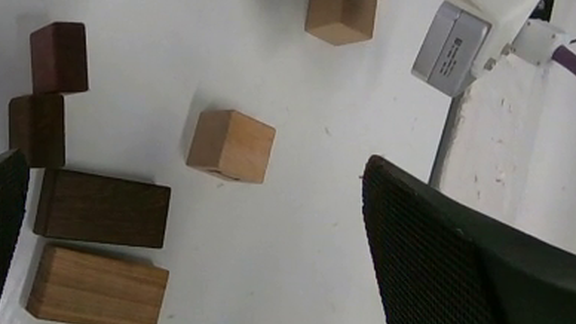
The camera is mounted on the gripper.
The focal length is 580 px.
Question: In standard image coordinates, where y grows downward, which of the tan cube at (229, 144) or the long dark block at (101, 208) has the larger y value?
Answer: the long dark block

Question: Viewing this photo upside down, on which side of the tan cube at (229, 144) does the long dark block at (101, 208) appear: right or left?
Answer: right

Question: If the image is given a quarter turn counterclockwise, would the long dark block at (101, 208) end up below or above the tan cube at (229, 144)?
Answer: below

